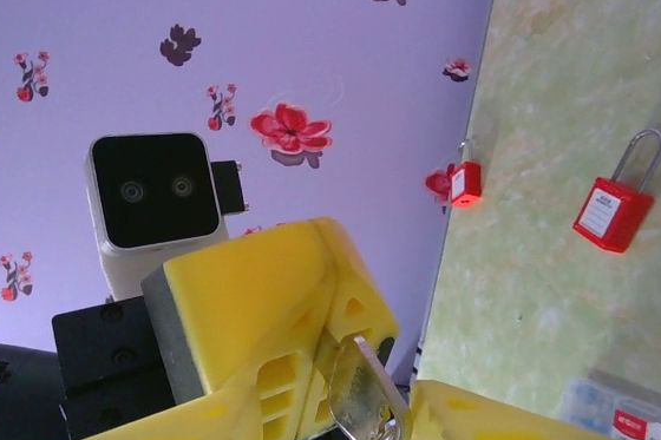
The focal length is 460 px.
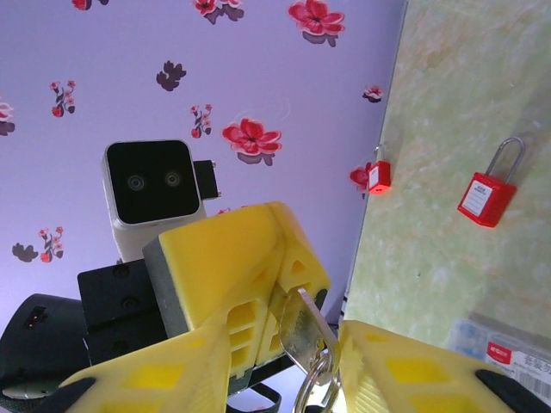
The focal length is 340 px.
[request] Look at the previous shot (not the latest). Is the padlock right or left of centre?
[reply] right
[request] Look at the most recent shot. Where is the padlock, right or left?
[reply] right
